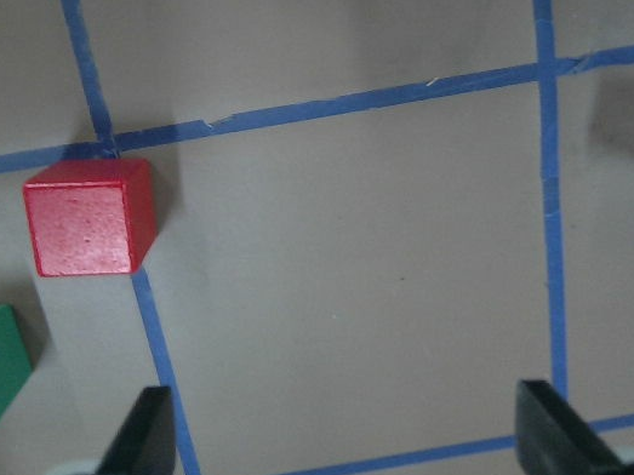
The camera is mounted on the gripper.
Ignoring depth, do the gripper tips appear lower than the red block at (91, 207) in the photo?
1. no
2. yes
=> 2
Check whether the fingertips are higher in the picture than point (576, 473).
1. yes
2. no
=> 1
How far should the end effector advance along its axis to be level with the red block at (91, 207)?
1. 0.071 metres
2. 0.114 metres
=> 2
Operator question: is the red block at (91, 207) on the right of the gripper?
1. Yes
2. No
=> 2
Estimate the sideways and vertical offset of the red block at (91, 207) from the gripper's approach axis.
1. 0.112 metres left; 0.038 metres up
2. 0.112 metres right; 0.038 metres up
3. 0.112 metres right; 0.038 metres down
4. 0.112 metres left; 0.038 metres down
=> 1
